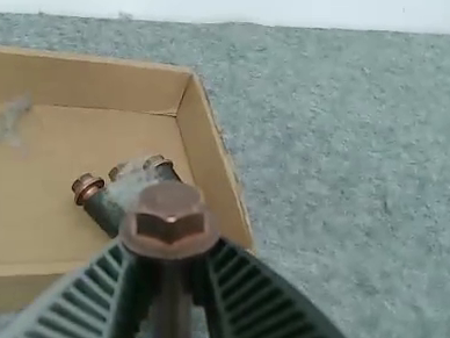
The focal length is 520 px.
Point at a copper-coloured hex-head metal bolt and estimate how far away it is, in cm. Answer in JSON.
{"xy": [86, 185], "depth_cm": 35.0}
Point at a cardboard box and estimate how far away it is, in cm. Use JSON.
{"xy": [6, 229], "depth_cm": 34.6}
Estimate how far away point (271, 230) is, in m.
0.408
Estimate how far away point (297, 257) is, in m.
0.397
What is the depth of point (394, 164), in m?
0.488
